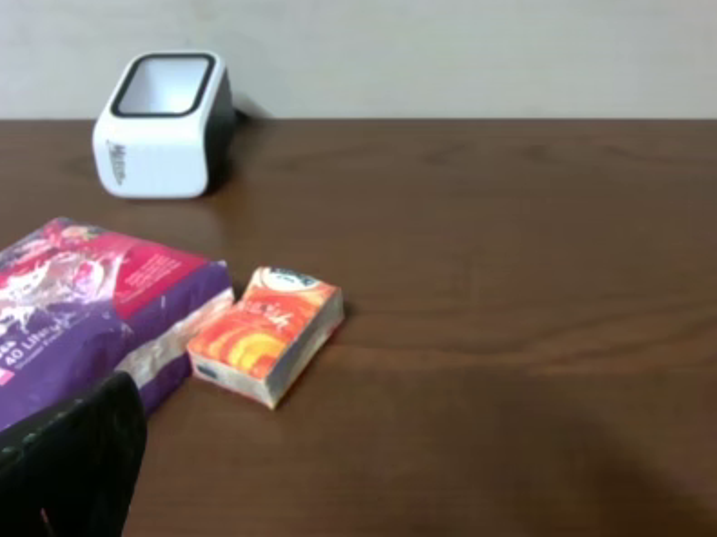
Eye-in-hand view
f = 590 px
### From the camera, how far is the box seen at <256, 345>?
Approx. 293 mm

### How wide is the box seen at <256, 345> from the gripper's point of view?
Approx. 49 mm

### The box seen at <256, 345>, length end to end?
Approx. 70 mm

